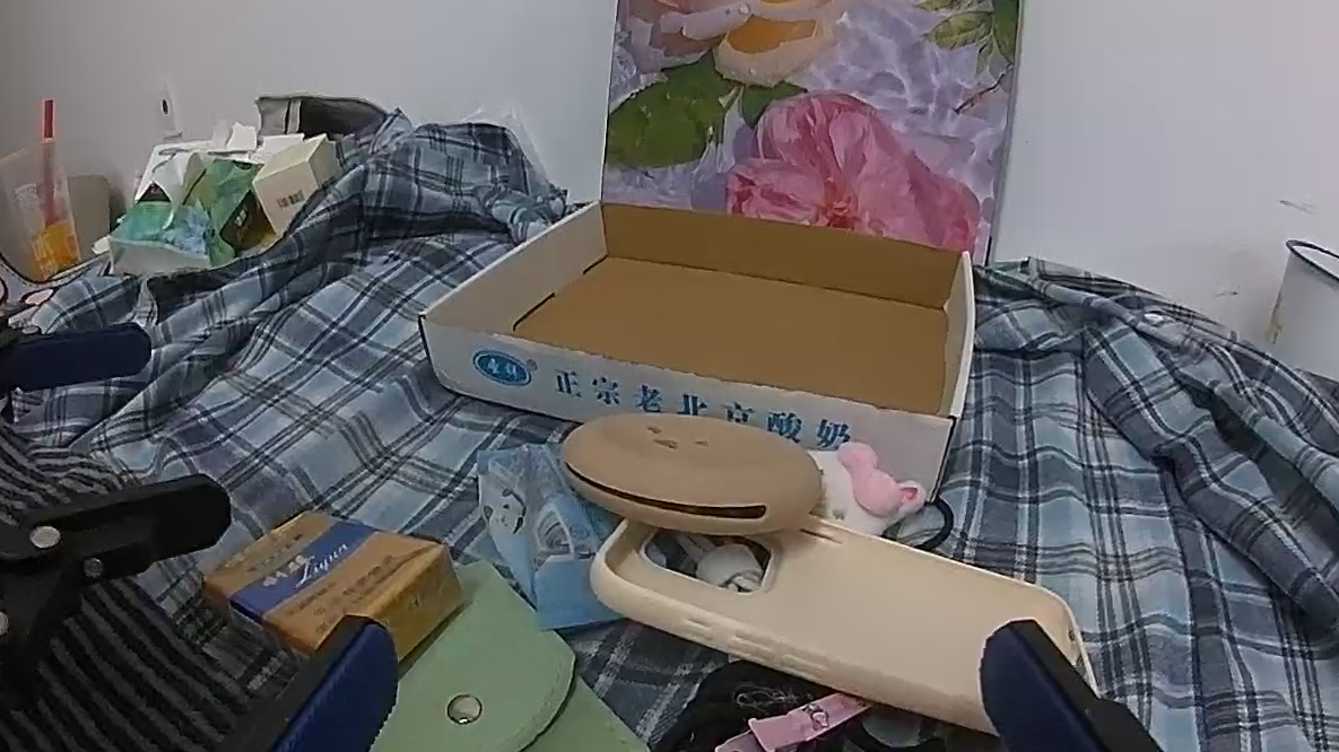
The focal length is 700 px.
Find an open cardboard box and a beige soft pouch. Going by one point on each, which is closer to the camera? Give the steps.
Open cardboard box: at (745, 323), depth ≈ 37.6 cm
Beige soft pouch: at (687, 477), depth ≈ 19.5 cm
Depths: 19.5 < 37.6
Closer to the camera: beige soft pouch
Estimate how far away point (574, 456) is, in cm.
20.9
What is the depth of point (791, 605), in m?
0.182
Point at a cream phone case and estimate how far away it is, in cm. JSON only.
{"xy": [833, 605], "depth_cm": 18.6}
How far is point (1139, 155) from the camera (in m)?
0.393
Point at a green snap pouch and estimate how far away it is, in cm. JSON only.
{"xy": [485, 736], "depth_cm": 16.4}
